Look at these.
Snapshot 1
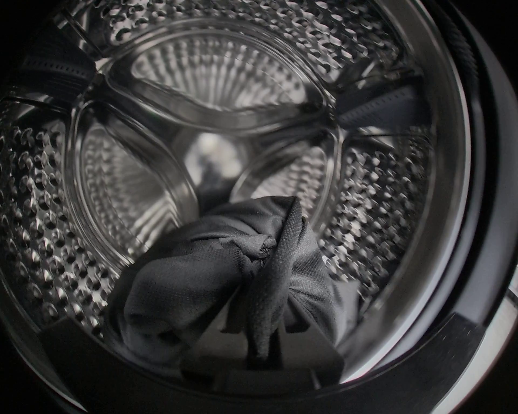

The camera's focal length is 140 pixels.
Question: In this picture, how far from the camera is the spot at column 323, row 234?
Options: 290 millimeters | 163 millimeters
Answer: 290 millimeters

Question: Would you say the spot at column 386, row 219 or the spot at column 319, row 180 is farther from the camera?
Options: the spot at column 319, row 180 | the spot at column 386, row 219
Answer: the spot at column 319, row 180

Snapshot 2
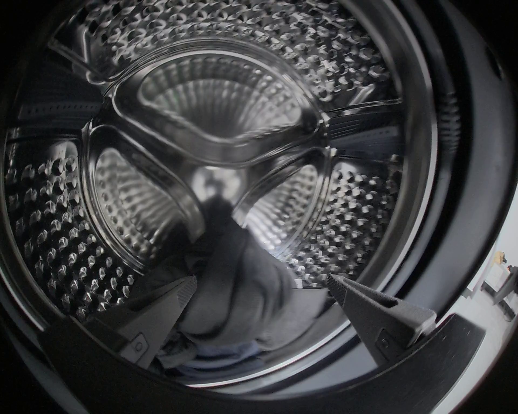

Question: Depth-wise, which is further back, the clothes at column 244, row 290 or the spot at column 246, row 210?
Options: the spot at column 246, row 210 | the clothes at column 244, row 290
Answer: the spot at column 246, row 210

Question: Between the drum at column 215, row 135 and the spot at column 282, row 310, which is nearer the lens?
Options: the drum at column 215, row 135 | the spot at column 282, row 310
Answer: the spot at column 282, row 310

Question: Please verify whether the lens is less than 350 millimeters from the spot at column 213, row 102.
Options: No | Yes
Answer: Yes

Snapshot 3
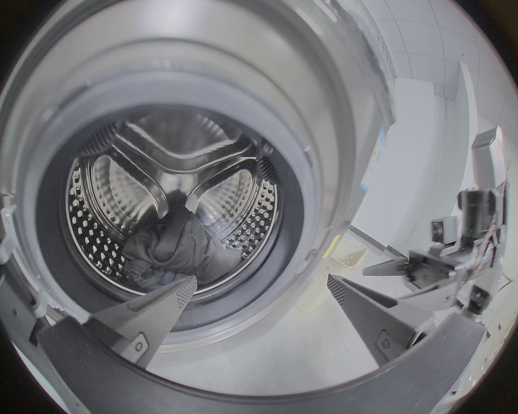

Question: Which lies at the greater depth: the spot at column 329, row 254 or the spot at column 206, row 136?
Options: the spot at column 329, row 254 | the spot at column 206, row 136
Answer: the spot at column 206, row 136

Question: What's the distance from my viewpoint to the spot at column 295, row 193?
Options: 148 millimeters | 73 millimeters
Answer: 148 millimeters

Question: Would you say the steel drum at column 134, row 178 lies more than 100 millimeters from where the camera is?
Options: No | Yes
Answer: Yes

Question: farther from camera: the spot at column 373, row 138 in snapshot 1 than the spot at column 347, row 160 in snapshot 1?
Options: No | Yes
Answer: No

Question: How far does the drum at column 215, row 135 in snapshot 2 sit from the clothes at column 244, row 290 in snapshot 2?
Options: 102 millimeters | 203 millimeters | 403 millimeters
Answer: 203 millimeters

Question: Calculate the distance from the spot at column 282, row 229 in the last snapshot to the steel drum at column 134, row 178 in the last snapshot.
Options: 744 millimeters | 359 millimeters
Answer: 359 millimeters

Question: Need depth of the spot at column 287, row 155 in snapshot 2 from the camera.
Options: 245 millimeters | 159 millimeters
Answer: 245 millimeters

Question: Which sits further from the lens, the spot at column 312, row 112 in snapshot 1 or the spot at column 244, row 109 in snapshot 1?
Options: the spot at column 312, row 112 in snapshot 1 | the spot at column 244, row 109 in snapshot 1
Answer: the spot at column 312, row 112 in snapshot 1

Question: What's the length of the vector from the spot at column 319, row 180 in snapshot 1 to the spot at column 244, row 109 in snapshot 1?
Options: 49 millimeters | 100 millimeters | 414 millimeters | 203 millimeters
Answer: 203 millimeters

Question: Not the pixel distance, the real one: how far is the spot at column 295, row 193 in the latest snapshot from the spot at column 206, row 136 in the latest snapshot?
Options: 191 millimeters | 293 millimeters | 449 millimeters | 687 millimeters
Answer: 293 millimeters

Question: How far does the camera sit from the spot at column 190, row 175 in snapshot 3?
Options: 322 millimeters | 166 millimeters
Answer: 322 millimeters

